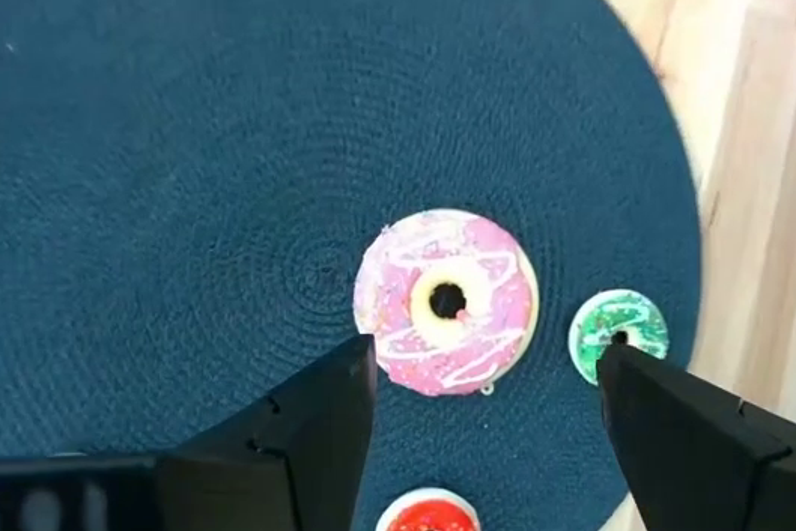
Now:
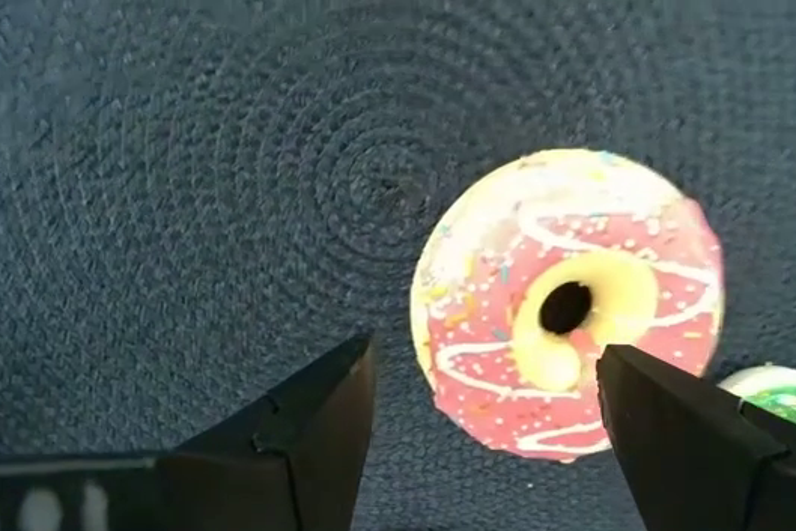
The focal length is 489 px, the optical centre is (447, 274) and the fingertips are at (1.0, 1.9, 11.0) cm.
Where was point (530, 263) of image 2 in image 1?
[405, 280]
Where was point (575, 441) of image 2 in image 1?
[475, 372]
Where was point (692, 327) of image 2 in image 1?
[512, 282]
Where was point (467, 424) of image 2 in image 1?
[411, 384]
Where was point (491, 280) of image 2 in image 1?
[388, 296]
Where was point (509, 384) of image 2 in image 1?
[421, 350]
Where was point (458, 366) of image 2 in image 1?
[389, 349]
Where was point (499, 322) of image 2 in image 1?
[402, 317]
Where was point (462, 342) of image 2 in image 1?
[386, 335]
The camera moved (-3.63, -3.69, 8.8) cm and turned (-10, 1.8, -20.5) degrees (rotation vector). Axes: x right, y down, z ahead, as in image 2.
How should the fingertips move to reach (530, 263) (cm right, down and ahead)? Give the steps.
Same point in image 1: (405, 280)
Lens distortion: small
Without the rotation = (405, 280) rotated by (10, -1.8, 20.5) degrees = (405, 177)
Shift in x = 405 - 530 = -125 px
Pixels from centre = 405 - 447 = -42 px
Depth = (focal length * move right - pixels from centre * move ahead) / shift = (489 * (-3.63) - (-42) * 8.8) / (-125) = (-1775.07 - (-369.6)) / (-125) = -1405.47 / (-125) = 11.2 cm
Right of the camera = (x - centre x) * depth / focal length = (530 - 447) * 11.2 / 489 = 1.9 cm
Down from the camera = (y - centre y) * depth / focal length = (263 - 274) * 11.2 / 489 = -0.3 cm
From the fingertips = (right, down, depth) - fingertips = (1.9, -0.3, 11.2) - (1.0, 1.9, 11.0) = (0.9, -2.2, 0.2) cm
Would closing now pinch that exact spot? no
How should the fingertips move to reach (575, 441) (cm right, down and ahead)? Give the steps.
Same point in image 1: (475, 372)
Lens distortion: small
Without the rotation = (475, 372) rotated by (10, -1.8, 20.5) degrees = (439, 288)
Shift in y = 288 - 441 = -153 px
Pixels from centre = 288 - 274 = 14 px
Depth = (focal length * move down - pixels from centre * move ahead) / shift = (489 * (-3.69) - 14 * 8.8) / (-153) = (-1804.41 - 123.2) / (-153) = -1927.61 / (-153) = 12.6 cm
Right of the camera = (x - centre x) * depth / focal length = (575 - 447) * 12.6 / 489 = 3.3 cm
Down from the camera = (y - centre y) * depth / focal length = (441 - 274) * 12.6 / 489 = 4.3 cm
From the fingertips = (right, down, depth) - fingertips = (3.3, 4.3, 12.6) - (1.0, 1.9, 11.0) = (2.3, 2.4, 1.6) cm
Would closing now pinch that exact spot? no
